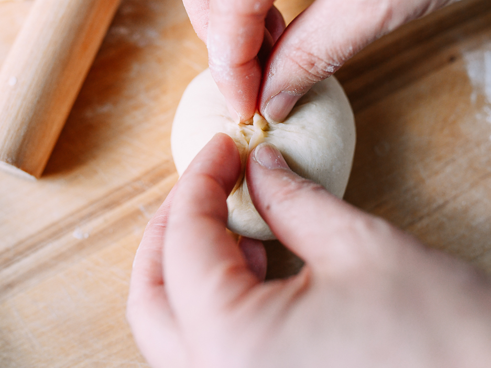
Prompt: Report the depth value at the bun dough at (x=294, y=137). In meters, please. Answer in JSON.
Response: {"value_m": 0.193}

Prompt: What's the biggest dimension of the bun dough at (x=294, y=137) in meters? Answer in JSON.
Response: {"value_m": 0.072}

